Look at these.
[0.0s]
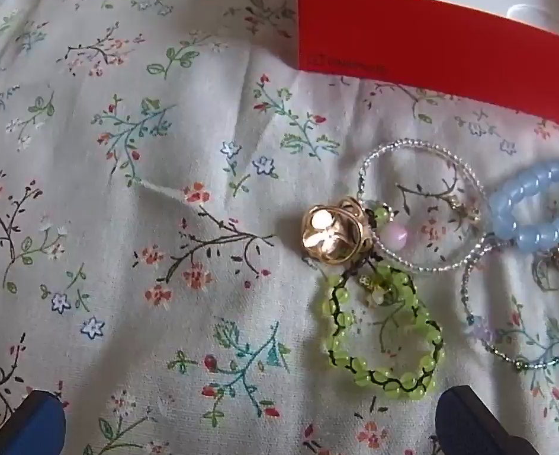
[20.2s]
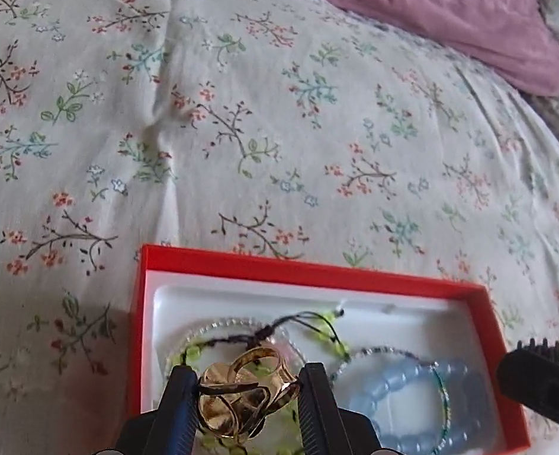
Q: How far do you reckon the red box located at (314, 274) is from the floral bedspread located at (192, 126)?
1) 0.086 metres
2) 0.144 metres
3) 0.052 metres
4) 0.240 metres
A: 2
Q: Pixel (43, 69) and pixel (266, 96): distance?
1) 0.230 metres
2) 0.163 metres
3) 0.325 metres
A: 2
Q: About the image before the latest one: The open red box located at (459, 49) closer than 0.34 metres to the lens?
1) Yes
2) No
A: 1
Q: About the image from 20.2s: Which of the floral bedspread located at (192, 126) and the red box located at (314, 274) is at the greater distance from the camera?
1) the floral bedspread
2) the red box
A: 1
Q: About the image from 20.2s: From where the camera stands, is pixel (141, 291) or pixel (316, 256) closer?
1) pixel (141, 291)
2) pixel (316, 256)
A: 1
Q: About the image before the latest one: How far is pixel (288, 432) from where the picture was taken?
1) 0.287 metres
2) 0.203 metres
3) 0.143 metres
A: 3
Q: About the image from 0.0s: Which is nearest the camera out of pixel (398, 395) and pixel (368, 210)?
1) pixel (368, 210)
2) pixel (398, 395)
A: 2
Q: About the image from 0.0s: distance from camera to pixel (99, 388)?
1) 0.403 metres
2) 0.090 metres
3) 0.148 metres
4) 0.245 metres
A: 3
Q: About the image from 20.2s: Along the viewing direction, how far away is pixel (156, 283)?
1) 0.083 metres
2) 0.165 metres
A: 2
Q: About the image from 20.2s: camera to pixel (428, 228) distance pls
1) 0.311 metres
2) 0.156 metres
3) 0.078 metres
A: 1
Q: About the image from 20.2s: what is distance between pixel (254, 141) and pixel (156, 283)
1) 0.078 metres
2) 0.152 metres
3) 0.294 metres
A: 2
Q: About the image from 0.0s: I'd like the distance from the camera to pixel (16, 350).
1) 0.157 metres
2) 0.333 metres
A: 1
